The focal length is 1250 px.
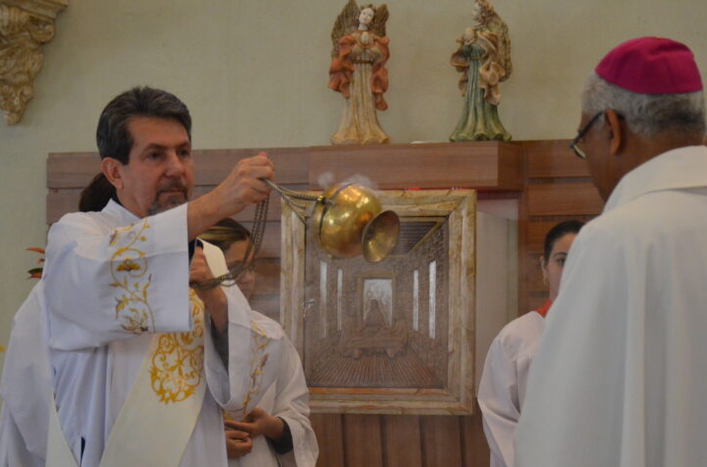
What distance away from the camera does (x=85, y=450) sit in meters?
2.97

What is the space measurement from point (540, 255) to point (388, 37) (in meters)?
1.16

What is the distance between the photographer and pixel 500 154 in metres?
5.07

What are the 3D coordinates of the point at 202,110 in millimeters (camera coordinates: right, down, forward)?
(-697, -567, 5809)

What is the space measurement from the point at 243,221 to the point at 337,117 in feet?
2.07

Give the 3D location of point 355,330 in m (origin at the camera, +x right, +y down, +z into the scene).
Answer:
(0.01, 0.38, 4.95)

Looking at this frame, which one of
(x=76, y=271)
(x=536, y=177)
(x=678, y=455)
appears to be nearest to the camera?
(x=678, y=455)

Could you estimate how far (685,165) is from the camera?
7.76 feet

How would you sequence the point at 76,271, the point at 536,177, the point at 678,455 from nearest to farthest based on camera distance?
the point at 678,455, the point at 76,271, the point at 536,177

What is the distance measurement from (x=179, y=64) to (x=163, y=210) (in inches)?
111

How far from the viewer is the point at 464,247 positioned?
4.86 metres

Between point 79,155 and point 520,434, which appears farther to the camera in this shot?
point 79,155

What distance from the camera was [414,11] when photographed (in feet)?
18.2

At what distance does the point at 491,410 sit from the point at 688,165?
7.29ft

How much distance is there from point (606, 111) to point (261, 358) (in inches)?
47.8

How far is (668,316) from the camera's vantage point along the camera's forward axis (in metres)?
2.25

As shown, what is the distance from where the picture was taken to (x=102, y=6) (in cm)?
595

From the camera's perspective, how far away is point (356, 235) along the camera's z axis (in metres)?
2.84

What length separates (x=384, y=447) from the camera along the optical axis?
5.09 metres

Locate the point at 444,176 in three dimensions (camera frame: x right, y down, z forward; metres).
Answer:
(0.37, -0.23, 5.11)

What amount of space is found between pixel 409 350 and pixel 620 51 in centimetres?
264

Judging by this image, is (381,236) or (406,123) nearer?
(381,236)

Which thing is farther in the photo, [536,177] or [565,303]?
[536,177]
